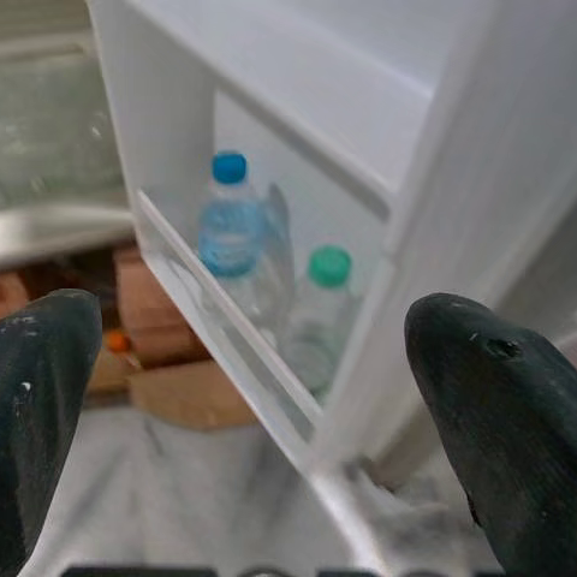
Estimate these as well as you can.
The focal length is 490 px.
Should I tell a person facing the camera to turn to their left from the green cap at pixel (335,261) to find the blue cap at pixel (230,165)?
no
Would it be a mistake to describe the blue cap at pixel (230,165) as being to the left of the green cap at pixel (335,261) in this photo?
no
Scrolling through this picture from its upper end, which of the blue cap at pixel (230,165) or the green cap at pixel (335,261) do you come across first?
the blue cap
